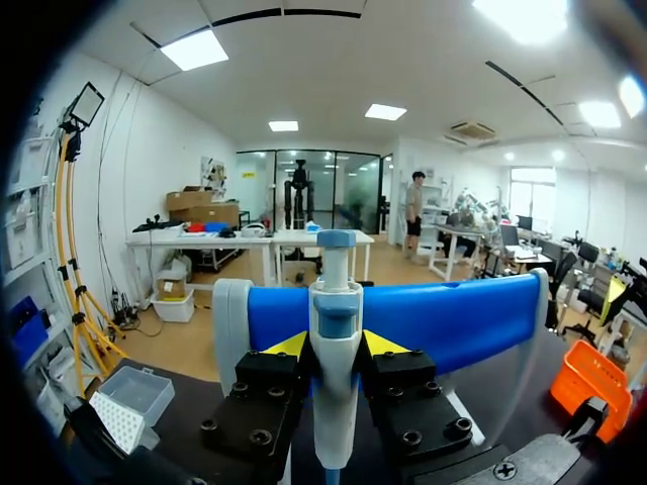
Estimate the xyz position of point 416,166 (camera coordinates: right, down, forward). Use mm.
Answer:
(1803, -1900, 4202)

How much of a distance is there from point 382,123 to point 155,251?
14.400ft

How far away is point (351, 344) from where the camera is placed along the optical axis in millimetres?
105

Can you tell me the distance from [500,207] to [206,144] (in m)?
5.07

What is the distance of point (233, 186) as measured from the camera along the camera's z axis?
5064 mm

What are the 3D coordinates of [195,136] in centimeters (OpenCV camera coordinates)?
(-244.1, -204.9, 280.1)

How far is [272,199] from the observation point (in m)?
5.44

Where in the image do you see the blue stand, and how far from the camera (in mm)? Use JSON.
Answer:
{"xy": [455, 314], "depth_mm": 126}

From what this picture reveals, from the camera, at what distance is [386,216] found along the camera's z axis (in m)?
5.71

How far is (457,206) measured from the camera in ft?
8.39

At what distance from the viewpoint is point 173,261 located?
6.799 feet

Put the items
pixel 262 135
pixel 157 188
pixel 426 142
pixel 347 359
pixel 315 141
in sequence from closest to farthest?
pixel 347 359
pixel 157 188
pixel 426 142
pixel 262 135
pixel 315 141

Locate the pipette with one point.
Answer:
(334, 405)

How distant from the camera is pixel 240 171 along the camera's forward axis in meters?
5.17

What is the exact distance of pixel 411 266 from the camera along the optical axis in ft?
11.12

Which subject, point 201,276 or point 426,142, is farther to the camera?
point 426,142

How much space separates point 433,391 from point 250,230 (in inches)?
66.12

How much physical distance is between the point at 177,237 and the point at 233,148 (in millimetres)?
4362

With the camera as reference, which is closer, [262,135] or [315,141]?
[262,135]
